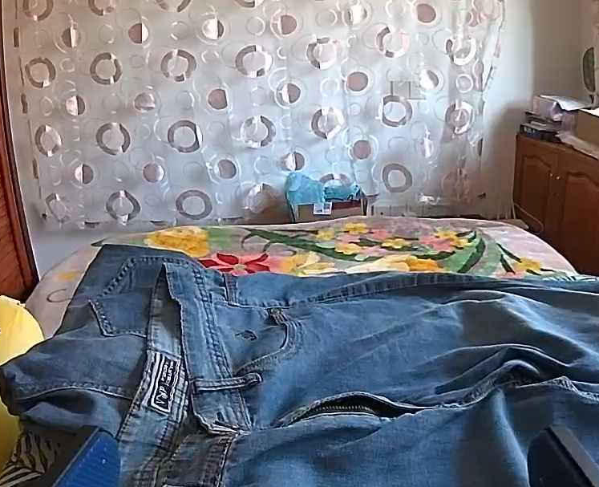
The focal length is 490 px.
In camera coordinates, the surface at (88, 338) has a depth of 401 millimeters.
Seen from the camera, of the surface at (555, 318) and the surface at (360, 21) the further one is the surface at (360, 21).
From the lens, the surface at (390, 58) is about 2105 millimeters away.
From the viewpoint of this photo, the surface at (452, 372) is 401 millimeters away.
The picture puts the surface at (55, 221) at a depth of 2178 millimeters.
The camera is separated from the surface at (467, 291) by 527 millimeters.
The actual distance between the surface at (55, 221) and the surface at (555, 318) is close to 2244 millimeters.
